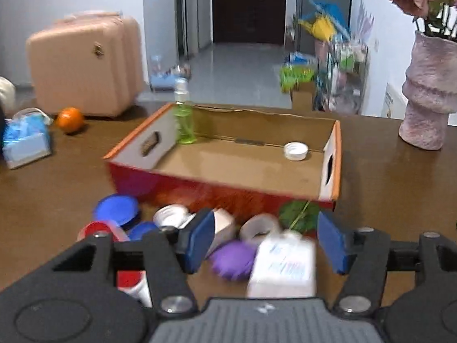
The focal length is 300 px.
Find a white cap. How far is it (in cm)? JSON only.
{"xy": [296, 151], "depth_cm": 54.1}
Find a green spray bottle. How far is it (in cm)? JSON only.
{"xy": [184, 121], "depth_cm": 56.2}
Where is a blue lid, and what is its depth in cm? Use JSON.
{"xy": [116, 209], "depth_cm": 38.9}
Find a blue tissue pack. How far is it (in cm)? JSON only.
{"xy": [26, 141], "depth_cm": 47.6}
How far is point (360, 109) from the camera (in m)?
2.165
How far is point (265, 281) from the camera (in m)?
0.274
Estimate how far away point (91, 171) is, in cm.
48.7
